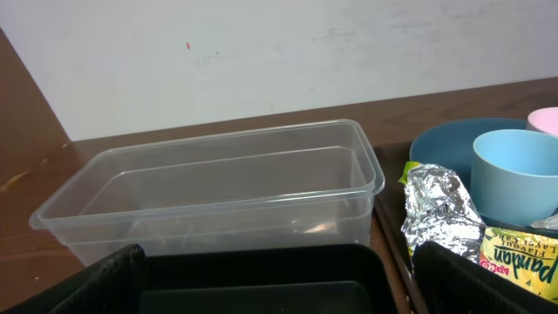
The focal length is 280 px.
**For a person standing opposite the camera and facing it, which side of the pinkish-white cup at (543, 117) is the silver-yellow wrapper at (442, 221) on from their point of view, left or right?**
right

**Hit the silver-yellow wrapper at (442, 221) from its right side, as seen in the image: would it move toward the picture's middle?**
yes

**Should an alarm that triggers when the yellow wrapper at (518, 253) is right of the gripper in the camera view stay silent?**
no

**In a top-to-bottom list of what's in the photo, would the yellow wrapper at (518, 253) be placed after the light blue cup at (518, 197)?**
yes

**If you slide a sheet of paper down over the printed photo from its top edge, which of the pinkish-white cup at (543, 117) or the yellow wrapper at (518, 253) gets hidden first?**
the pinkish-white cup

**Should a centred tool travel towards or away from the right side of the frame to grab the light blue cup at (518, 197)?**
towards

